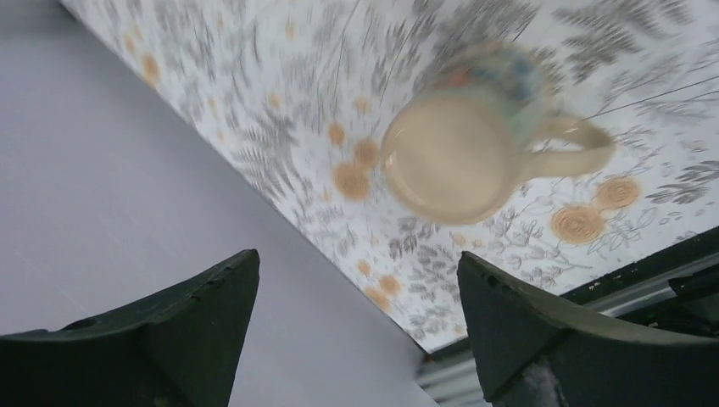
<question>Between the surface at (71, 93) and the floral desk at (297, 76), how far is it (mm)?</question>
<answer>310</answer>
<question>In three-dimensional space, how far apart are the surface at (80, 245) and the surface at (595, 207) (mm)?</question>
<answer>496</answer>
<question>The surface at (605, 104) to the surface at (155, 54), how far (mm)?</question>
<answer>478</answer>
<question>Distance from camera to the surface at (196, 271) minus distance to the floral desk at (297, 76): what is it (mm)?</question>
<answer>62</answer>
